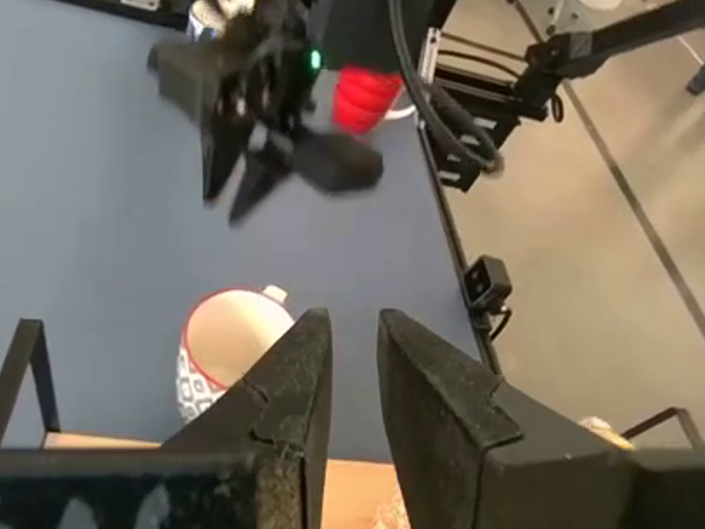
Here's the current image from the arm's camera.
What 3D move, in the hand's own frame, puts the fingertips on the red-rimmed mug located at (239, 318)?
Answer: left 0.058m, down 0.142m, forward 0.269m
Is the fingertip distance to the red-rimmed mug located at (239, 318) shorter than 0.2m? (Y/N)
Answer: N
